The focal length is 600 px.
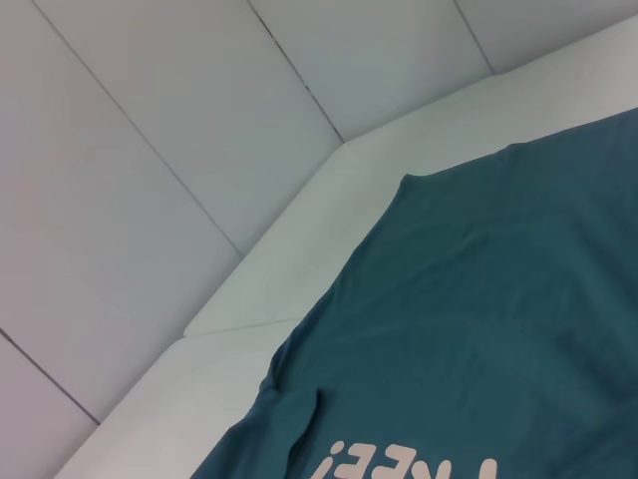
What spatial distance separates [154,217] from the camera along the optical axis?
1027 millimetres

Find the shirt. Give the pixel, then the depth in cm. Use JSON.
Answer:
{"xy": [478, 299], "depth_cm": 55.4}

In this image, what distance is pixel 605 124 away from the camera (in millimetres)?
669

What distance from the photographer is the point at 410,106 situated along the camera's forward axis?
1180mm

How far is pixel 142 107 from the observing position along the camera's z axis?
1041 millimetres

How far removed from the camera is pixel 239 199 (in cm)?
114.6

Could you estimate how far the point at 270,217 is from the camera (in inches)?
46.77

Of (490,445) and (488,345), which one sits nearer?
(490,445)

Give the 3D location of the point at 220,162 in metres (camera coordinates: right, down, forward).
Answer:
(-0.195, -0.148, 1.131)

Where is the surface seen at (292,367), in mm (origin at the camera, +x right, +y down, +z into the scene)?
(-36, 141, 675)

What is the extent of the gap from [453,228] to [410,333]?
0.558 ft

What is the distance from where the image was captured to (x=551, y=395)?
41.3cm

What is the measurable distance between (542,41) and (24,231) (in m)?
0.845

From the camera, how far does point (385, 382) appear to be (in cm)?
54.4

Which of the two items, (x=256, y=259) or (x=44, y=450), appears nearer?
(x=44, y=450)

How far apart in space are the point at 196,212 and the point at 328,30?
0.433 meters

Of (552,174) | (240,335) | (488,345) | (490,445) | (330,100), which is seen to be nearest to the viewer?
(490,445)

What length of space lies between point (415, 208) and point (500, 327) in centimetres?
32.9
